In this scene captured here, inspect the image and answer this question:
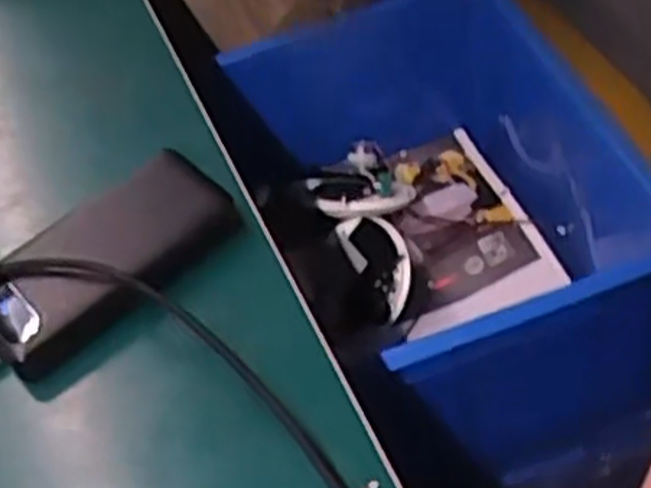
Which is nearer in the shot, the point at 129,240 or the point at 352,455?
the point at 352,455

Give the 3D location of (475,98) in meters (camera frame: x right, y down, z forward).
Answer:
(0.164, -0.159, 1.037)

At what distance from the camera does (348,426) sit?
50.0 centimetres

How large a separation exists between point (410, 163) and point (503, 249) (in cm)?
16.0

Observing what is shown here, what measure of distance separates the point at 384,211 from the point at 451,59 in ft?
0.57

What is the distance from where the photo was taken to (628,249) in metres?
0.92

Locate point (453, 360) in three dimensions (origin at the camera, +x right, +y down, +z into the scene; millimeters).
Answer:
(95, 86, 702)

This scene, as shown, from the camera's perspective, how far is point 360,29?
95.1 cm

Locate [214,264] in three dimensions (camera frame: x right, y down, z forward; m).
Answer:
(-0.063, 0.012, 0.539)

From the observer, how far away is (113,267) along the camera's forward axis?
0.53 m

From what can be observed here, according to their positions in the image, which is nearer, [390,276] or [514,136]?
[390,276]

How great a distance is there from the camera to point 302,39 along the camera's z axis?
0.95m

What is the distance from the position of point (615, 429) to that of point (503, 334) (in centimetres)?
27.4

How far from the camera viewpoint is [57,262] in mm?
536

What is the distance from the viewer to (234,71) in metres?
0.96

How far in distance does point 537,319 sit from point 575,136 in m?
0.39

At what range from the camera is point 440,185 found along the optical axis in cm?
104.2

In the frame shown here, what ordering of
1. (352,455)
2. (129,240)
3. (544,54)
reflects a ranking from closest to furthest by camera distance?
(352,455)
(129,240)
(544,54)

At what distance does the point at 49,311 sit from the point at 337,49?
53.0cm

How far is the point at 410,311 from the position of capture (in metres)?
0.92

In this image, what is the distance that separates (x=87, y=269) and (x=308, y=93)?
547mm

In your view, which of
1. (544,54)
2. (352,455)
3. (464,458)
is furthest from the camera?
(544,54)

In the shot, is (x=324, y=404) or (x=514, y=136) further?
(x=514, y=136)
